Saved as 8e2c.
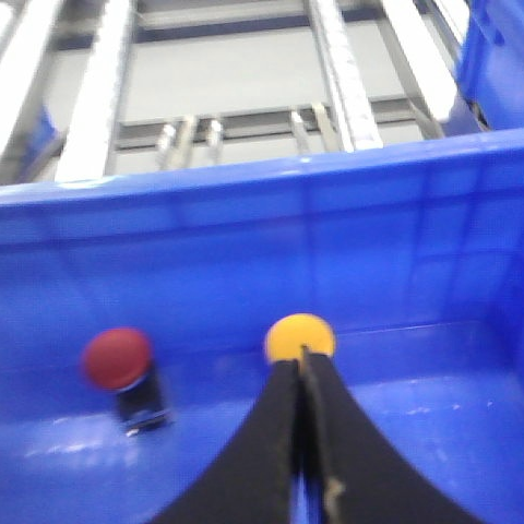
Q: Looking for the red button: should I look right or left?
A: left
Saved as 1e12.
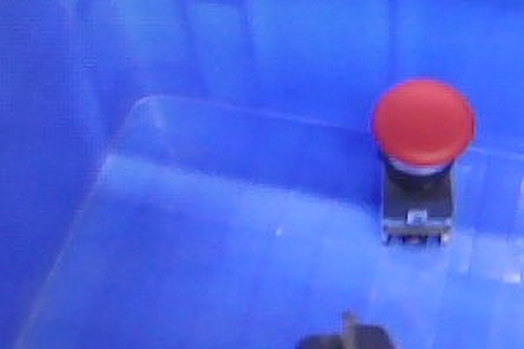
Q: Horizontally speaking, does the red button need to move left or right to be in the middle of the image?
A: left
